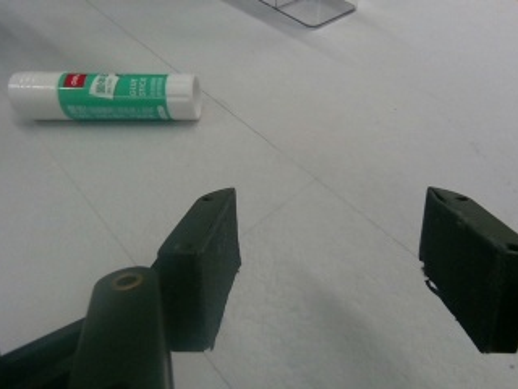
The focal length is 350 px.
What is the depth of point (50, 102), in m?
0.18
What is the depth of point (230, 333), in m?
0.14
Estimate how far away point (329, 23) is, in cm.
28.3
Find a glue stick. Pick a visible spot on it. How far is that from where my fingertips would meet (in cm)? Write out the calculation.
Where the fingertips would meet: at (326, 221), depth ≈ 11.2 cm
Glue stick: at (50, 94), depth ≈ 18.3 cm
Forward = object depth − fingertip depth = 18.3 − 11.2 = 7.1 cm
Right of the fingertips ≈ -13.9 cm
Down from the fingertips ≈ -6.1 cm
Total distance = √(forward² + right² + down²) = √(7.1² + (-13.9)² + (-6.1)²) = 16.8 cm
